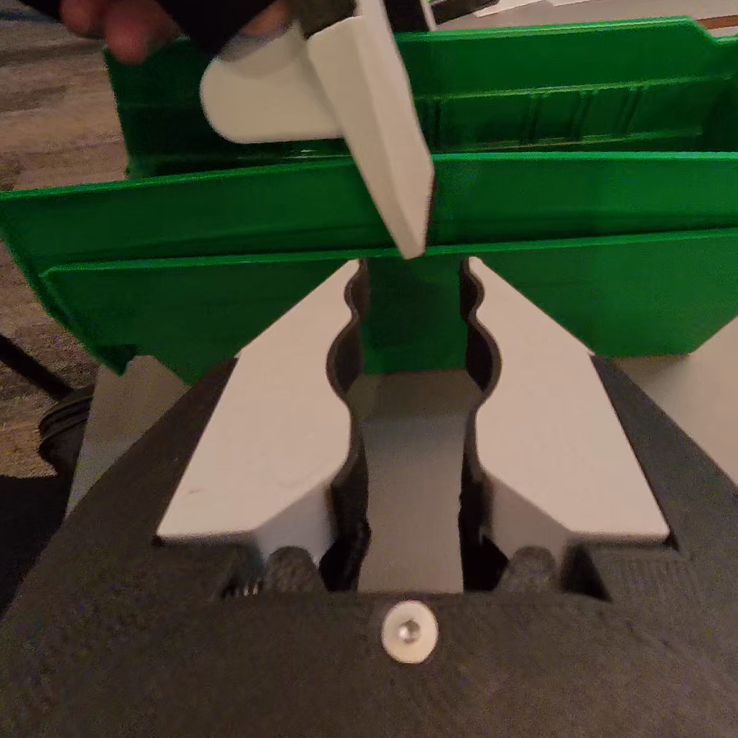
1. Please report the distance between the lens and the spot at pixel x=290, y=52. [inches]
5 in
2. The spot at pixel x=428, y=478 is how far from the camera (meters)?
0.22 m
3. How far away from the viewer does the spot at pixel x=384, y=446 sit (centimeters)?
23 cm
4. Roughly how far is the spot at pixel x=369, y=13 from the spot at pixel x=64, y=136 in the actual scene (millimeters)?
1912 mm
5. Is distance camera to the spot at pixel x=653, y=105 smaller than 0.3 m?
Yes
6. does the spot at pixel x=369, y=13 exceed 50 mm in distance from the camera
Yes
